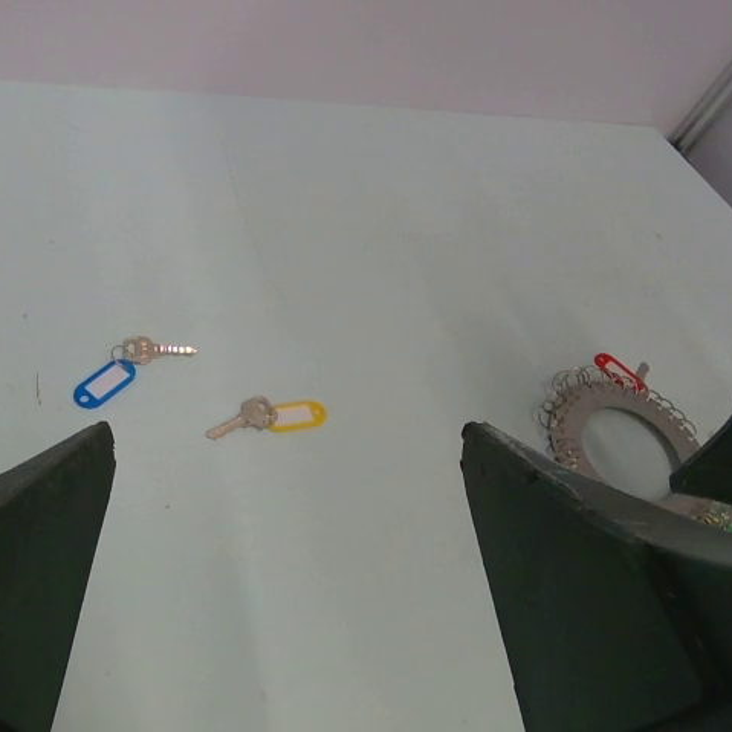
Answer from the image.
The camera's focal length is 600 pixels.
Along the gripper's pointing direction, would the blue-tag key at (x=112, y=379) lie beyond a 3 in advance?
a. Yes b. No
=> a
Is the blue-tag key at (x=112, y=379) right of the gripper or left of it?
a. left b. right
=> a
